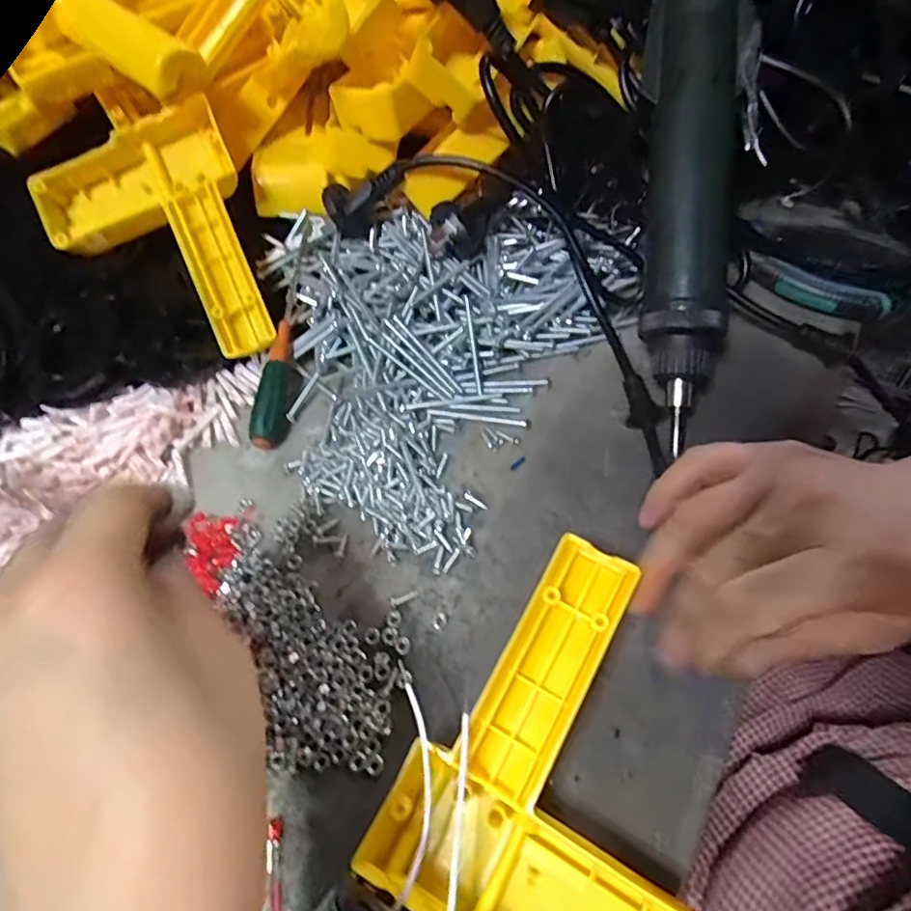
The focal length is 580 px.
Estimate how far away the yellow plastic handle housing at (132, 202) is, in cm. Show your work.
Edge pixels: (135, 120), (240, 358)
True size across the view ≈ 15.5 cm
Size in pixels = √((240 − 135)² + (358 − 120)²) = 260 px
Distance from the camera = focal length × true size ÷ size in pixels = 580 × 15.5 ÷ 260 = 34.6 cm
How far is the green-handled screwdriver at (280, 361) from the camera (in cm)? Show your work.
Edge pixels: (308, 219), (254, 446)
True size across the view ≈ 13.9 cm
Size in pixels = √((308 − 254)² + (446 − 219)²) = 233 px
Distance from the camera = focal length × true size ÷ size in pixels = 580 × 13.9 ÷ 233 = 34.6 cm
